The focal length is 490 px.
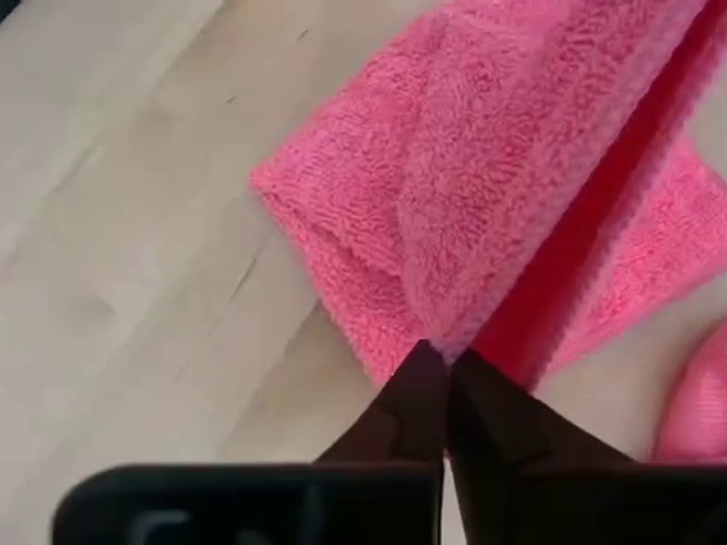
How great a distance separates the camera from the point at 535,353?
0.115m

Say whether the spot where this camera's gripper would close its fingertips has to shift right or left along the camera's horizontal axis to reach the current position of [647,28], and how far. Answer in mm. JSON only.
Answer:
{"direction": "right", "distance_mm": 30}

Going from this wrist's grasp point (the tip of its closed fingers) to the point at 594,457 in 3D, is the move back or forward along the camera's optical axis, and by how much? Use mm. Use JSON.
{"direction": "back", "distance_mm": 51}

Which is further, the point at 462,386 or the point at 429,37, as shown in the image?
the point at 429,37

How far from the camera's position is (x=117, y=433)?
17.2 centimetres

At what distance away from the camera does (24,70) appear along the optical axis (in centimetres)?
18.5

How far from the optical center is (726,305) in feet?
0.585

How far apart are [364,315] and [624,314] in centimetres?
9.6

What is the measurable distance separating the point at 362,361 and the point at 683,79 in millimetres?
123

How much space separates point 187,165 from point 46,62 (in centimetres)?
6.3

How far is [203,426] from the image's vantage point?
172mm

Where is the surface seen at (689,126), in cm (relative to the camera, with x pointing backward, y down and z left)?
(-18.6, -5.9, -13.1)

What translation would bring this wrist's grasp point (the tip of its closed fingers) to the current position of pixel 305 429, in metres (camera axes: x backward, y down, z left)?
(-0.065, 0.036, 0.039)

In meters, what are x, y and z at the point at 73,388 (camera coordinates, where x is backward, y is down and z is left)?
(-0.173, 0.039, 0.098)

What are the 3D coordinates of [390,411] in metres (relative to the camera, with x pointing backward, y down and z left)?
(-0.071, 0.020, -0.004)

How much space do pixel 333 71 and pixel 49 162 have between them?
0.107 m

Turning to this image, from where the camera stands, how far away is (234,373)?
0.174 metres

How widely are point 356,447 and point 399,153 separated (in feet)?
0.426

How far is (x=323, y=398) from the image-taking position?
0.174 meters

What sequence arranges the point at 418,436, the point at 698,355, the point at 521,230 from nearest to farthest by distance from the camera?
the point at 418,436 → the point at 521,230 → the point at 698,355

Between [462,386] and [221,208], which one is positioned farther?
[221,208]

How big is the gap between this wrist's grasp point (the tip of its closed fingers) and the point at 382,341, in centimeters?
6.3

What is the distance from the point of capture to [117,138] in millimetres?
183

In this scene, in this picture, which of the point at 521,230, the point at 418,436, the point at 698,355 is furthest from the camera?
the point at 698,355

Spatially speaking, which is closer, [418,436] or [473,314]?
[418,436]

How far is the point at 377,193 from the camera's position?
0.568 ft

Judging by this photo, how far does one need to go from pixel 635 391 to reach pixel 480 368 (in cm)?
12.2
